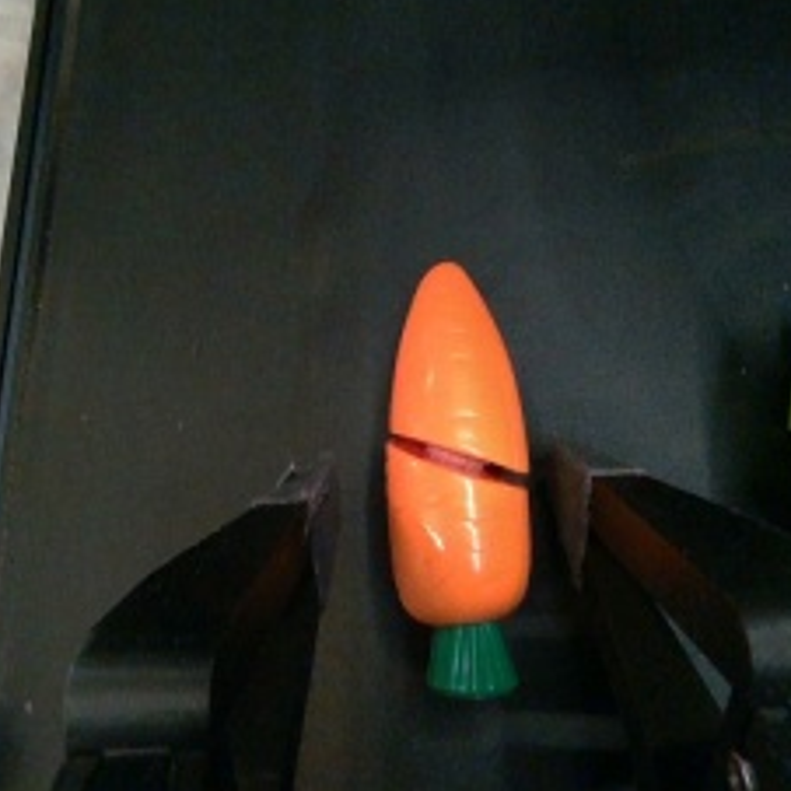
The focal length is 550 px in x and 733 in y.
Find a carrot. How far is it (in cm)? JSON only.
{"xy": [456, 449], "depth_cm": 12.7}
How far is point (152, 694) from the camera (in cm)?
7.0
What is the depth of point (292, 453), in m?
0.16
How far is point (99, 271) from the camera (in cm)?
18.4
